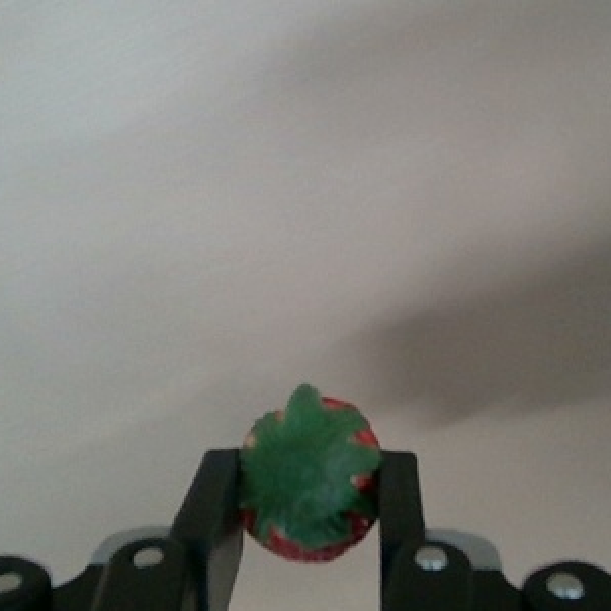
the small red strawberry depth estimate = 5.6 inches.
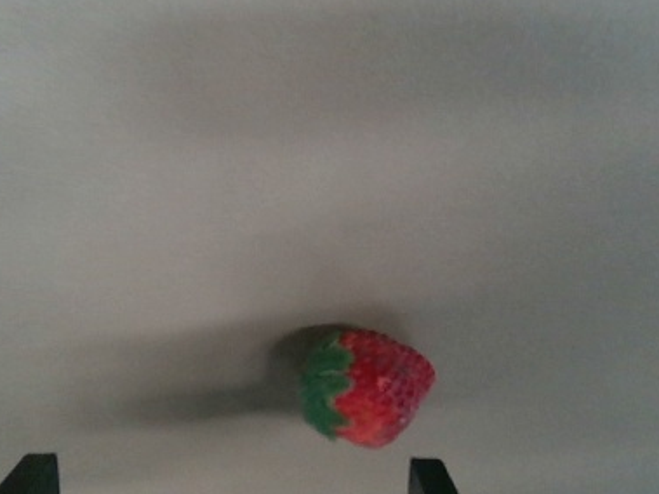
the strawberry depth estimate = 6.9 inches.
